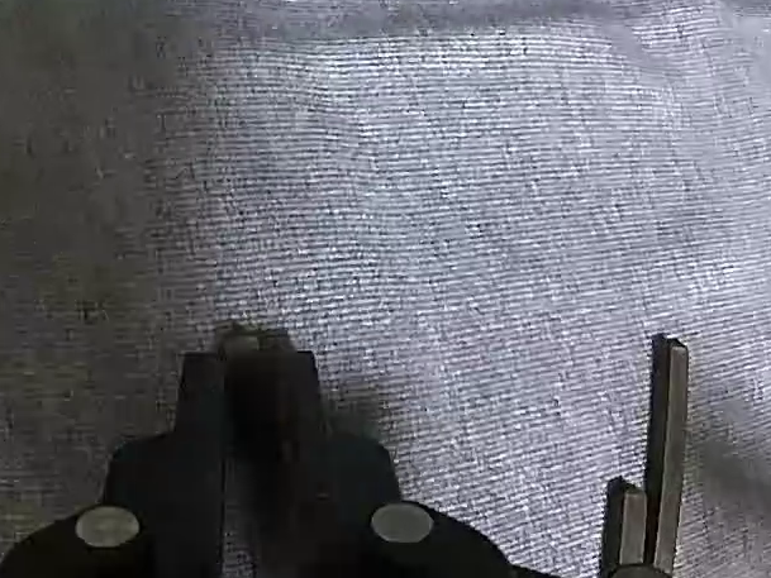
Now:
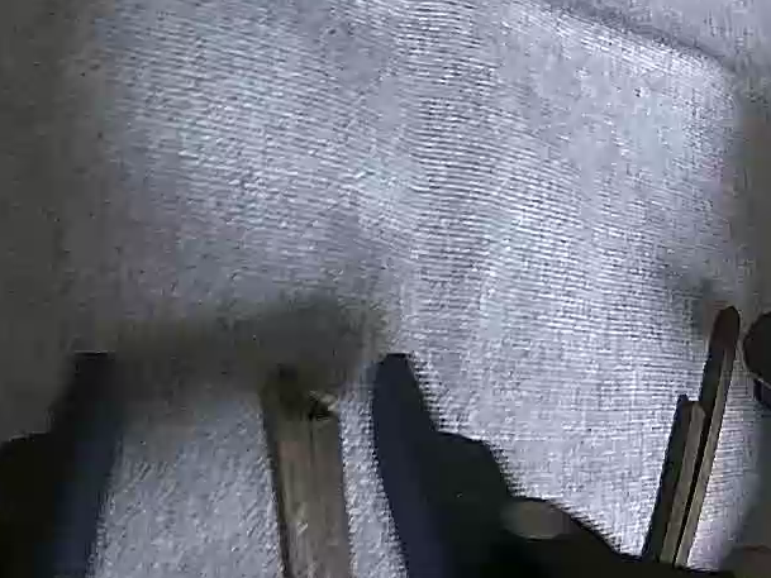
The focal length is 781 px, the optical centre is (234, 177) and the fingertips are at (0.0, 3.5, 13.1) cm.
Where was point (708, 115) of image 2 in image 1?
[591, 89]
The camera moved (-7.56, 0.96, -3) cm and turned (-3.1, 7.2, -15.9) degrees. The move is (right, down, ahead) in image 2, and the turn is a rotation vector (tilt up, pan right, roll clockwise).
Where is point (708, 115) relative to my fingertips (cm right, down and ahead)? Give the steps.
Same point in image 1: (591, 89)
Lens distortion: too large to triangulate
Depth by eye ≈ 19.3 cm
Right of the camera ≈ 13.5 cm
Down from the camera ≈ -1.8 cm
Offset = (right, down, depth) - fingertips = (13.5, -1.8, 19.3) - (0.0, 3.5, 13.1) = (13.5, -5.3, 6.2) cm
Would the fingertips close on that exact spot? no
